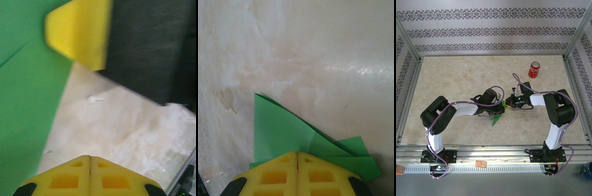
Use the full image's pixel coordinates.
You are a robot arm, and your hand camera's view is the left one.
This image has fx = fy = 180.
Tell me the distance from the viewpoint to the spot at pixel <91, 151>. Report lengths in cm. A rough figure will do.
14 cm
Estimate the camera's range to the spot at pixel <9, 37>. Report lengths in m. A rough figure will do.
0.08 m
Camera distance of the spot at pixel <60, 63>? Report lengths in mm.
105 mm
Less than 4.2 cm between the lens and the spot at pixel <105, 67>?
No
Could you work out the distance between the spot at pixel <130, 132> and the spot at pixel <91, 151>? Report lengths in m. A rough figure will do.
0.06 m
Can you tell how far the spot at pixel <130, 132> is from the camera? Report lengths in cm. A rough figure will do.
18 cm
